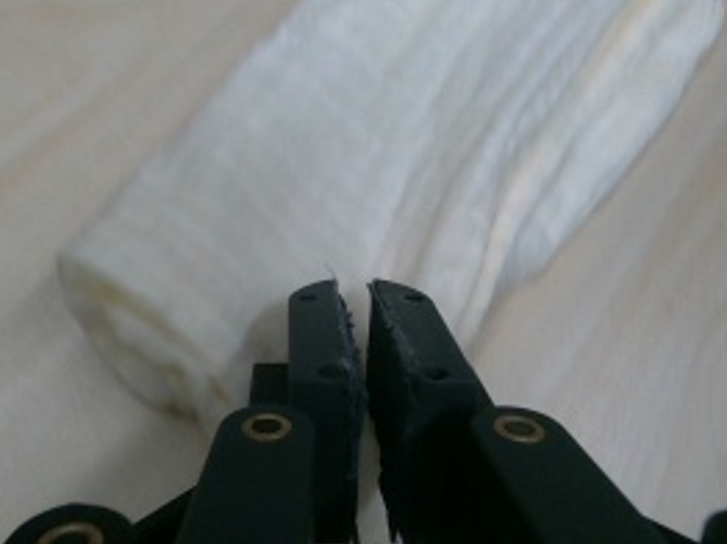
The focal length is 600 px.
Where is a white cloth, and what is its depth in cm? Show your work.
Location: (417, 134)
Edge pixels: (280, 29), (530, 270)
Size in the image = √((530 - 280)² + (270 - 29)²) = 347 px
Real size ≈ 8.5 cm
Depth = focal length × real size / size in the image = 600 × 8.5 / 347 = 14.7 cm
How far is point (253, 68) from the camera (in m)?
0.147
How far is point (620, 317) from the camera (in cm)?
13.3
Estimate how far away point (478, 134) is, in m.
0.147
